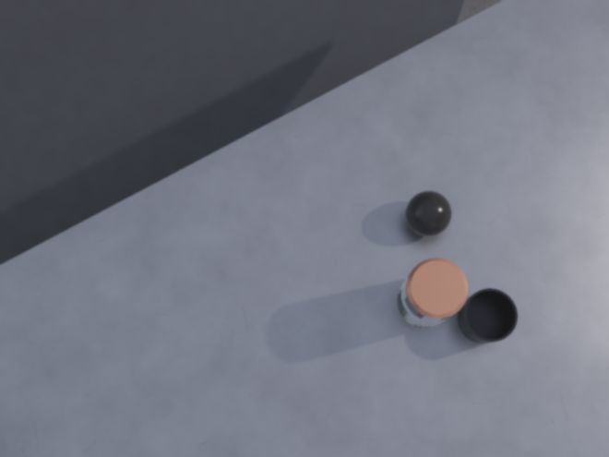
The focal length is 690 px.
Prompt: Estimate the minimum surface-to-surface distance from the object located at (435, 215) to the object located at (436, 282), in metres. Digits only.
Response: 0.044

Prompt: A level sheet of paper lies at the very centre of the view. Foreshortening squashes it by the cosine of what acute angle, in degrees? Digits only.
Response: 13

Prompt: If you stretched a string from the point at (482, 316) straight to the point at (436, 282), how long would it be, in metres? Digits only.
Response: 0.138

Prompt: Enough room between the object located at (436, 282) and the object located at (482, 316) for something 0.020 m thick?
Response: No

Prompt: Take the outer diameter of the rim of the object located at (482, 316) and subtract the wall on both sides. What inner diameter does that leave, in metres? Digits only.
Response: 0.057

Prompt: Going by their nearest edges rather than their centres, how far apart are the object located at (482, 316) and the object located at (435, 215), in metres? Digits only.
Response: 0.084

